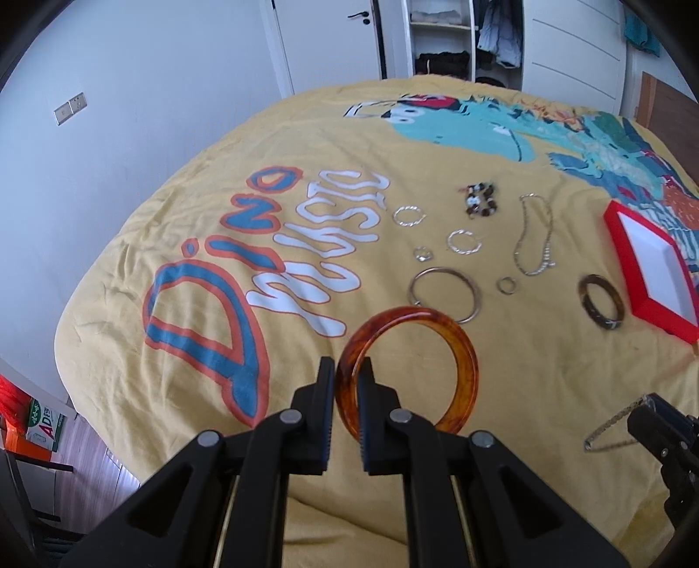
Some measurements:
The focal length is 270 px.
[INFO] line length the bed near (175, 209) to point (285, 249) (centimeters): 32.1
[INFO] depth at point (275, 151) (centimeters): 49.0
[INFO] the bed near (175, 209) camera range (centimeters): 42.9
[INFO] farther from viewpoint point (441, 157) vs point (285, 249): point (441, 157)
